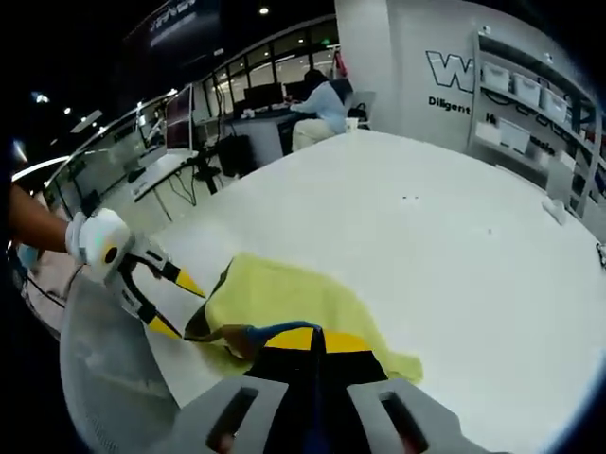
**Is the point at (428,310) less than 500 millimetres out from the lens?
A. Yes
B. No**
A.

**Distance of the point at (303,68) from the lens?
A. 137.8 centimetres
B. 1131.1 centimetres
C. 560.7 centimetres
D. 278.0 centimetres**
D.

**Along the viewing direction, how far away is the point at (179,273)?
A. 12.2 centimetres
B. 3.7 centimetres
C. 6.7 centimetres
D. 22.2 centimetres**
D.

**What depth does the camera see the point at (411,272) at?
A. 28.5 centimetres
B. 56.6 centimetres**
A.

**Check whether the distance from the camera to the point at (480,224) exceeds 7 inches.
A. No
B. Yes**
B.

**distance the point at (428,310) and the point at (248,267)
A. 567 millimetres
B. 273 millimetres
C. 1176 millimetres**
B.

